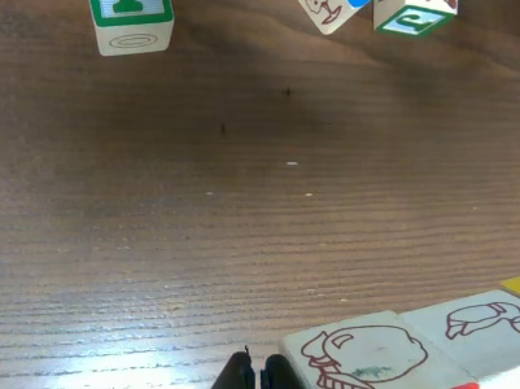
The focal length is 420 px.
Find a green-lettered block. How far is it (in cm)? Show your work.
Pixel: (131, 17)
Endpoints: (95, 24), (174, 19)
Size in pixels = sqrt((174 - 95)^2 + (24 - 19)^2) = 79 px
True size: about 2.9 cm
Depth = focal length * true size / size in pixels = 420 * 2.9 / 79 = 15.4 cm
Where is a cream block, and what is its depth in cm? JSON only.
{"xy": [498, 328], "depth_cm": 8.9}
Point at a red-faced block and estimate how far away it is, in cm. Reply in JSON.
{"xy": [375, 372], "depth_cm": 8.0}
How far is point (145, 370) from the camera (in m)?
0.193
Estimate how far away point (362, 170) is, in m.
0.221
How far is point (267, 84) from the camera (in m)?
0.204
